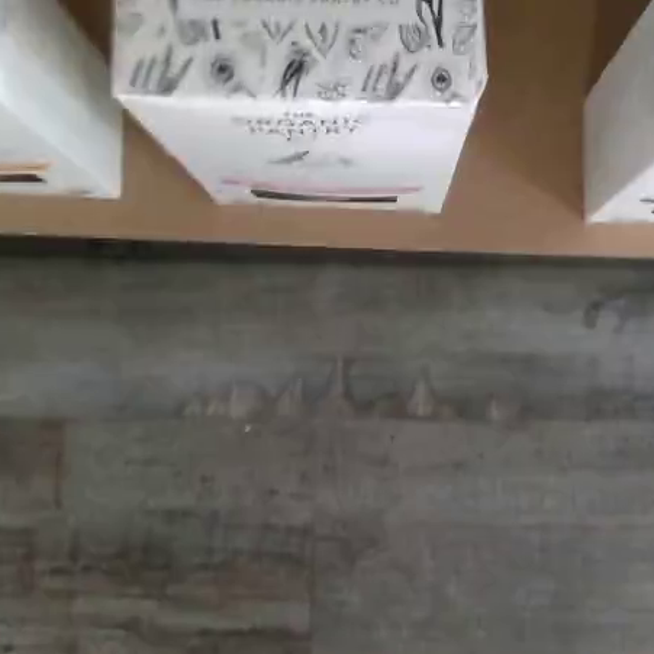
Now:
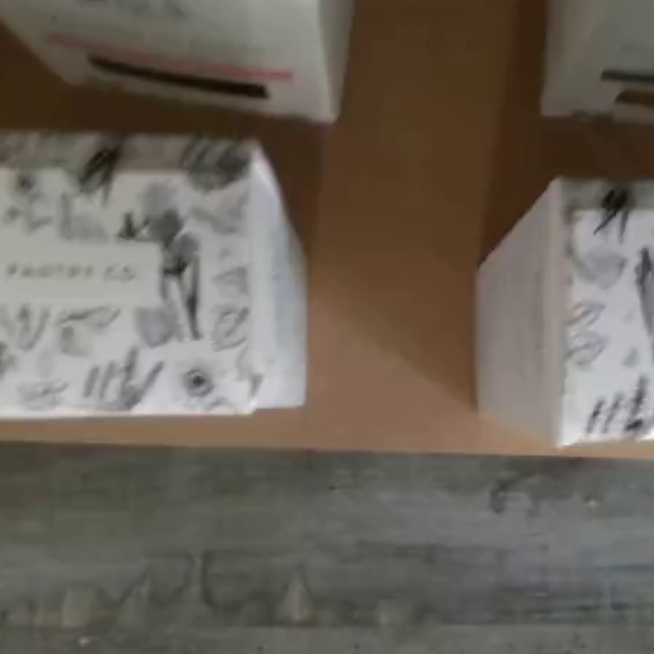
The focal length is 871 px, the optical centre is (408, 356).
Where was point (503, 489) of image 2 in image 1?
[595, 308]
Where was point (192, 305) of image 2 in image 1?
[438, 22]
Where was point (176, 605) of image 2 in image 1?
[322, 400]
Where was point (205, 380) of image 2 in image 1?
[446, 78]
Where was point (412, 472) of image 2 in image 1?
[517, 294]
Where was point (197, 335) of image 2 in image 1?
[442, 44]
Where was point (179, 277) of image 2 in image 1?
[429, 2]
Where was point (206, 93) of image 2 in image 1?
out of view
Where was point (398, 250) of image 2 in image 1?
[518, 84]
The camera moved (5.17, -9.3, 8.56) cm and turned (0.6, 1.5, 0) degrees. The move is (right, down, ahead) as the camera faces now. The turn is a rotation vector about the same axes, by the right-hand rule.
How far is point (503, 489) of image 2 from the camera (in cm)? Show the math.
Match in image 1: (595, 308)
Lens distortion: small
With the camera's turn undone = (595, 308) rotated by (-0.6, -1.5, 0) degrees = (571, 317)
Disparity in y = 317 - 489 = -172 px
Pixels from centre = 317 - 356 = -39 px
Depth = (focal length * move down - pixels from centre * move ahead) / disparity = (871 * (-9.3) - (-39) * 8.56) / (-172) = (-8100.3 - (-333.84)) / (-172) = -7766.46 / (-172) = 45.2 cm
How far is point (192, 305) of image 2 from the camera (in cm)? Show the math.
Match in image 1: (438, 22)
Lens distortion: small
With the camera's turn undone = (438, 22) rotated by (-0.6, -1.5, 0) degrees = (415, 33)
Disparity in y = 33 - 305 = -272 px
Pixels from centre = 33 - 356 = -323 px
Depth = (focal length * move down - pixels from centre * move ahead) / disparity = (871 * (-9.3) - (-323) * 8.56) / (-272) = (-8100.3 - (-2764.88)) / (-272) = -5335.42 / (-272) = 19.6 cm
